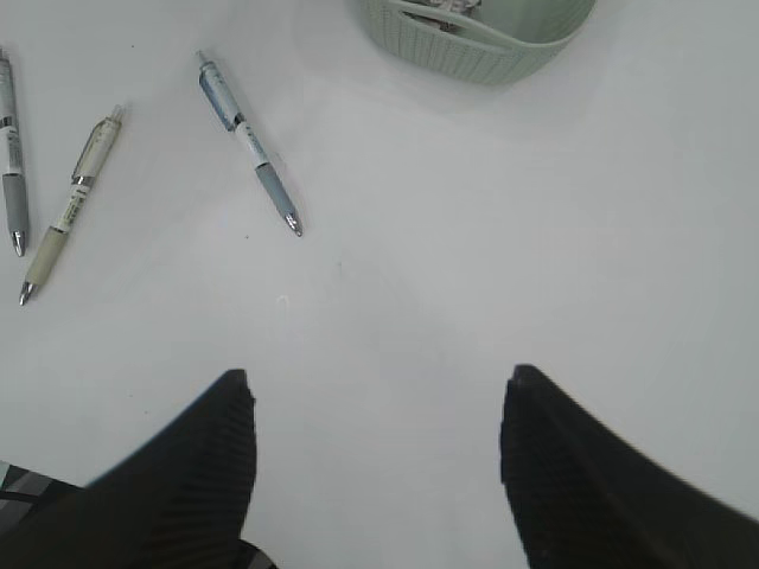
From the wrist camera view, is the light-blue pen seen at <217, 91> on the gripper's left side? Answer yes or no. Yes.
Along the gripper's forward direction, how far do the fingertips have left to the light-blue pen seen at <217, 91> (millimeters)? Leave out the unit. 328
